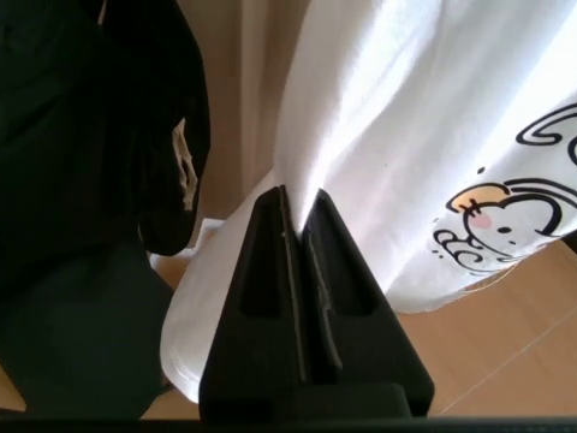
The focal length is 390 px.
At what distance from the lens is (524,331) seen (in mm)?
1269

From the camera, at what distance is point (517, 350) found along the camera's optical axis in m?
1.236

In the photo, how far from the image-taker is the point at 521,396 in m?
1.167

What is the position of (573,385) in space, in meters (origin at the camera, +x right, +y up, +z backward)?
(0.833, -0.495, -1.191)

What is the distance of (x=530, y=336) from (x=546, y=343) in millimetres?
46

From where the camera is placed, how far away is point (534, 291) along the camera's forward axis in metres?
1.343

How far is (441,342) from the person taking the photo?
4.064ft

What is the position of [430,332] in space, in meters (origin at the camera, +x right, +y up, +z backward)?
(0.444, -0.364, -1.253)

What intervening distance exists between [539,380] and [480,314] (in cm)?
23.2

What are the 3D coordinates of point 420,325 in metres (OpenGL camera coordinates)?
(0.413, -0.343, -1.261)

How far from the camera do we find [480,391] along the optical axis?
1168mm

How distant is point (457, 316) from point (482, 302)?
0.107m

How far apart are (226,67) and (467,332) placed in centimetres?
106.5

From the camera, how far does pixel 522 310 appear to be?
4.282 ft

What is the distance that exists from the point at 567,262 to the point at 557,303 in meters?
0.177

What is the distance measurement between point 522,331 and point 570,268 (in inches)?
12.70

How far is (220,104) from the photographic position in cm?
86.5

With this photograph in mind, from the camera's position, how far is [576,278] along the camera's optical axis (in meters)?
1.378
